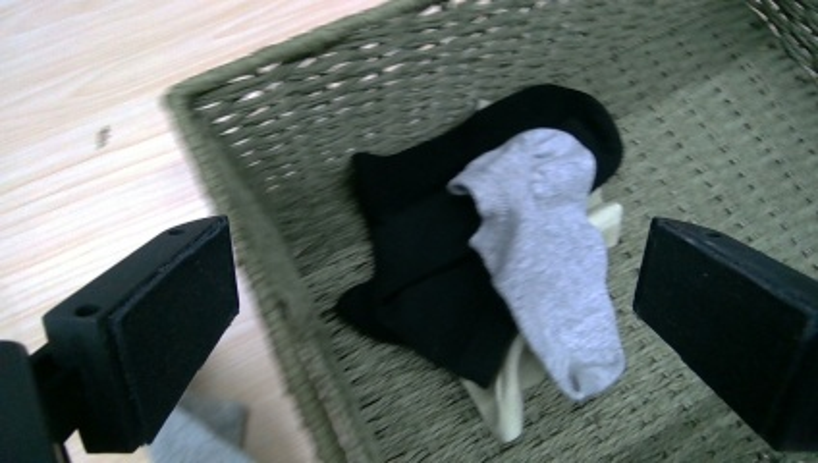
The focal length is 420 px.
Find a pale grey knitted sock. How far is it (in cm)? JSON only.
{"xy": [537, 244], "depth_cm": 19.3}
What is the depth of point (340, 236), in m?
0.249
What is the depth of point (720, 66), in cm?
29.5
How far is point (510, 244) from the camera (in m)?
0.193
